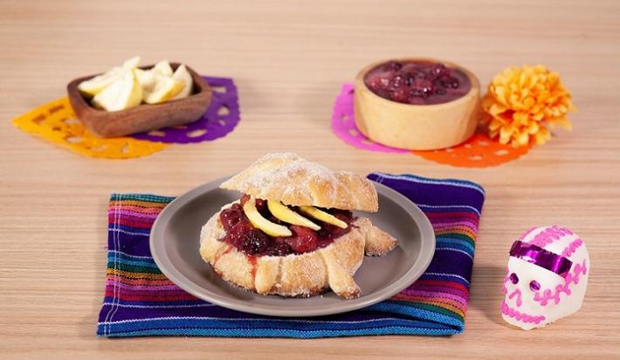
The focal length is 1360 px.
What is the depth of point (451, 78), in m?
1.248
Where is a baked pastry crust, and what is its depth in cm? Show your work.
Pixel: (296, 267)
Edge pixels: (207, 261), (396, 244)
Size in pixels = √((396 − 207)² + (261 − 244)²) = 190 px
Real size ≈ 13.5 cm
Distance = focal length × real size ÷ size in pixels = 1360 × 13.5 ÷ 190 = 96.6 cm
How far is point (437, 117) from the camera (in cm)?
120.9
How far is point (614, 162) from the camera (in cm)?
122.0
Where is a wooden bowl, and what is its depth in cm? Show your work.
Pixel: (141, 112)
Edge pixels: (77, 115), (210, 101)
Size in pixels = √((210 − 77)² + (115 − 101)²) = 134 px
Real size ≈ 12.3 cm
Distance = focal length × real size ÷ size in pixels = 1360 × 12.3 ÷ 134 = 124.8 cm
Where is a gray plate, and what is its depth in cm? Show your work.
Pixel: (218, 292)
Edge pixels: (150, 247), (430, 258)
Size in pixels = √((430 − 150)² + (258 − 247)²) = 280 px
Real size ≈ 20.8 cm
Distance = focal length × real size ÷ size in pixels = 1360 × 20.8 ÷ 280 = 101.0 cm
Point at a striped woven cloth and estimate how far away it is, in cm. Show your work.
Pixel: (202, 317)
Edge pixels: (107, 291), (471, 265)
Size in pixels = √((471 − 107)² + (291 − 265)²) = 365 px
Real size ≈ 26.4 cm
Distance = focal length × real size ÷ size in pixels = 1360 × 26.4 ÷ 365 = 98.4 cm
